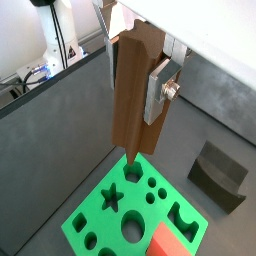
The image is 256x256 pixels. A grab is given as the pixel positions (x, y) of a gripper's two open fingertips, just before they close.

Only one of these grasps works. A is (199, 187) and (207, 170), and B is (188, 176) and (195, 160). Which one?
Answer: A

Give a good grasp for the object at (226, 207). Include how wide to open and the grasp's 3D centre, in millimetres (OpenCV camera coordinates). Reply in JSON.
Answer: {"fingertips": [[193, 183], [214, 176]], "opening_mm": 63, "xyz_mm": [210, 101, 410]}

